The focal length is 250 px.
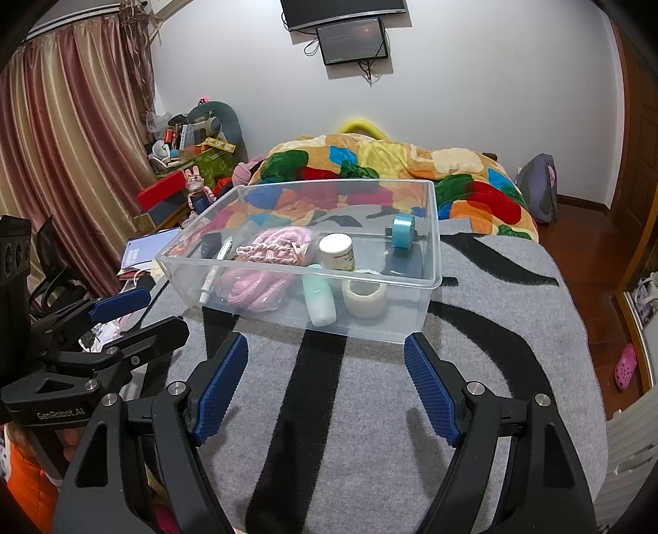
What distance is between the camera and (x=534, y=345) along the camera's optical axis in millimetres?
150

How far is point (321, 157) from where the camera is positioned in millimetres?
748

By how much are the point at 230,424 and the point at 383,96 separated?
5.637 feet

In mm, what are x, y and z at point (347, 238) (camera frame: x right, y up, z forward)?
(16, 25, 221)

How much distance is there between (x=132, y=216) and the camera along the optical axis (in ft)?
4.488

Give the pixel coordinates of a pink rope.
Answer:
[263,279]

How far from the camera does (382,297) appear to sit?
158 millimetres

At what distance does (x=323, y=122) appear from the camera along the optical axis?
4.994 ft

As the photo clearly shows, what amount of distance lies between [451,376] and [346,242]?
15.2cm

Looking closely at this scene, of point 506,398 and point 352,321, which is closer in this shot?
point 506,398

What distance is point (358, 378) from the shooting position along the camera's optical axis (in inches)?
6.76

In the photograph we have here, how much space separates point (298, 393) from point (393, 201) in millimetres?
217

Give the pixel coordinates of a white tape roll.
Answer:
(364, 296)

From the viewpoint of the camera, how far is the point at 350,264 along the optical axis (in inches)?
8.75

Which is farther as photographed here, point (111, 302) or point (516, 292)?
point (516, 292)

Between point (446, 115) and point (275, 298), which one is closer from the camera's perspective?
point (275, 298)

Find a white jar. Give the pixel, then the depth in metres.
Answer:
(337,250), 0.211 metres

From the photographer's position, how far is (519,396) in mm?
126

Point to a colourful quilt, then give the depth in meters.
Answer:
[391, 164], 0.778 meters

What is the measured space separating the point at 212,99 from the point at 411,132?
1.464 meters

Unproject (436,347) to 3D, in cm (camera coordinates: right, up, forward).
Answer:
(8.4, -6.2, 17.9)

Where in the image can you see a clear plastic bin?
(432, 230)

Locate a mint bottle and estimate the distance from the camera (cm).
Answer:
(319, 300), 17.9 cm
